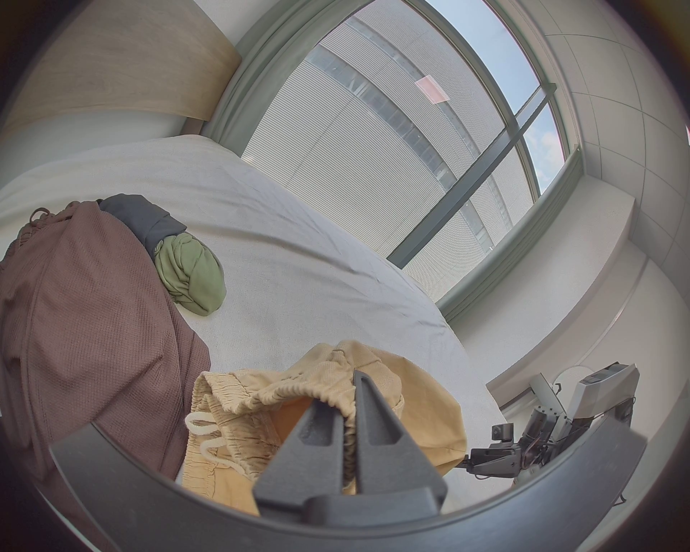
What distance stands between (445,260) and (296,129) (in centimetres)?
156.2

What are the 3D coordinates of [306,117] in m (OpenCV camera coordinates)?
(-0.223, -0.932, 0.876)

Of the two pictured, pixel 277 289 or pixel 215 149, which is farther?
pixel 215 149

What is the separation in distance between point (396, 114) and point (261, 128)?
2.752 feet

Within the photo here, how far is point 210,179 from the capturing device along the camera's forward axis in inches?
18.54

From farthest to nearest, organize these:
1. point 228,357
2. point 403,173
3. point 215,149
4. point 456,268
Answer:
point 456,268, point 403,173, point 215,149, point 228,357

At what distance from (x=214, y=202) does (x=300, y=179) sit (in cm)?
81.4

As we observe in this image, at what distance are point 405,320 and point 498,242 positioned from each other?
157.9cm

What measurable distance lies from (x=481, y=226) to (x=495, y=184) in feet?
1.293

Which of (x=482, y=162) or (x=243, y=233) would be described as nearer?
(x=243, y=233)

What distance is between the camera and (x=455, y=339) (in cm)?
107.0

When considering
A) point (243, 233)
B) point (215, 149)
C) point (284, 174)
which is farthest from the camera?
point (284, 174)

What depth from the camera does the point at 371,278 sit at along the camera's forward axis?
79.3 centimetres

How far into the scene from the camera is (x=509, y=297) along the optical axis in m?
1.508

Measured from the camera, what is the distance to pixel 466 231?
1433mm

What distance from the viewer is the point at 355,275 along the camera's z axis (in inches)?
27.35

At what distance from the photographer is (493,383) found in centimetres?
126.7

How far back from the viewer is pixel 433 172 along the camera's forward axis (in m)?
1.206

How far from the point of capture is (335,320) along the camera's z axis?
0.409 m

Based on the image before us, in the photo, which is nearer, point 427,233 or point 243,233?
point 243,233

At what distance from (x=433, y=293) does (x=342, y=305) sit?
1.601 meters

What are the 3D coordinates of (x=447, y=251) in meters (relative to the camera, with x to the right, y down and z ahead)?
(0.913, -0.220, 1.519)

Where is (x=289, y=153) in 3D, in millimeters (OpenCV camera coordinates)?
(-335, -741, 982)
